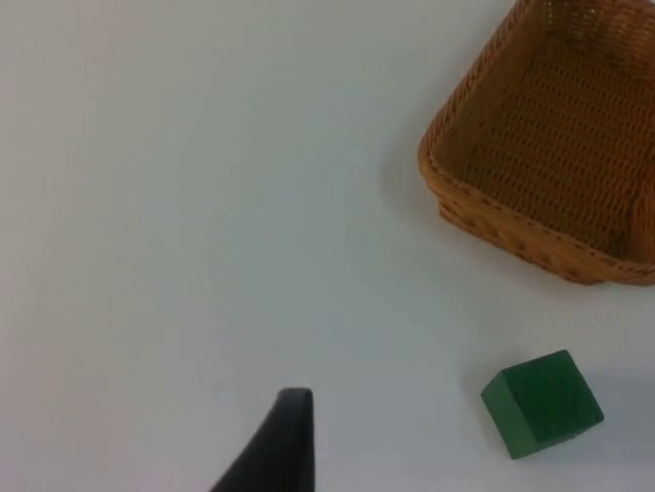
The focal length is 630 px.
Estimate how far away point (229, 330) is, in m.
0.448
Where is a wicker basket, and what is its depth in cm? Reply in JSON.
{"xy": [461, 185], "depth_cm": 44.4}
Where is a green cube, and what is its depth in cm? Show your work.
Location: (542, 403)
Opposite edges: (495, 425), (585, 380)
Span in the image = √((585 − 495)² + (425 − 380)²) = 101 px
Actual span ≈ 6.5 cm
Distance = focal length × actual span ÷ span in the image = 630 × 6.5 ÷ 101 = 40.5 cm
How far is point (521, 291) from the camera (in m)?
0.480
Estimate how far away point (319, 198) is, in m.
0.510
